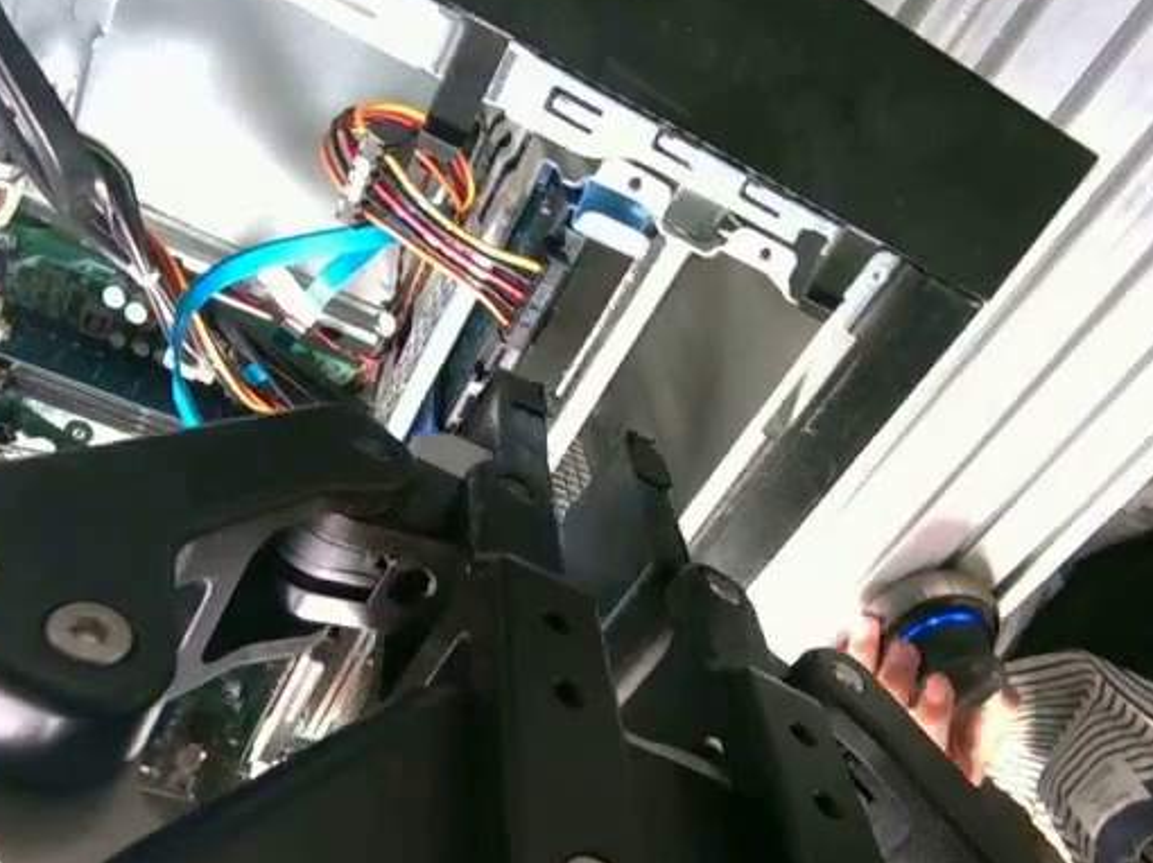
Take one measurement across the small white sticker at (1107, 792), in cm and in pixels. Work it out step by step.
True size ≈ 5.9 cm
Edge pixels: (1077, 816), (1134, 772)
Size in pixels = √((1134 − 1077)² + (816 − 772)²) = 72 px
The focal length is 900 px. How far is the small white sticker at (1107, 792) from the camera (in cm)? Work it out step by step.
Distance from the camera = focal length × true size / size in pixels = 900 × 5.9 / 72 = 73.8 cm
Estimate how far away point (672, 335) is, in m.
0.35
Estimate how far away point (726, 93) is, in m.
0.17
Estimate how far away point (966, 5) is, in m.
0.33
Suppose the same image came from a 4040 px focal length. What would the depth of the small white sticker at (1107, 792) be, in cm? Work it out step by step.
Distance from the camera = focal length × true size / size in pixels = 4040 × 5.9 / 72 = 331.1 cm
